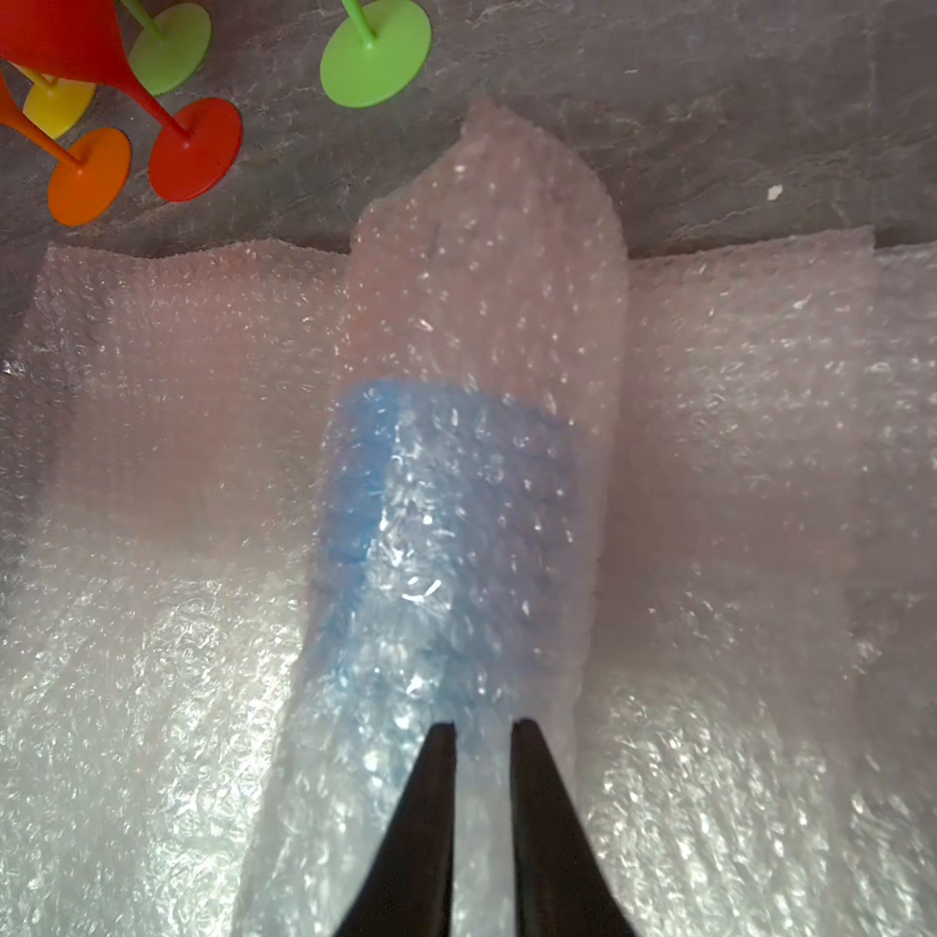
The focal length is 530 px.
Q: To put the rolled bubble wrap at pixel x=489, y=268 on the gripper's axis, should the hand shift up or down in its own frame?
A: You'd move up.
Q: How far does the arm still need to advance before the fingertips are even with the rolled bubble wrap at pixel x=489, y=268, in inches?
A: 3.2 in more.
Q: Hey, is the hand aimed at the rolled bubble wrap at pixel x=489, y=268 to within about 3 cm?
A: no
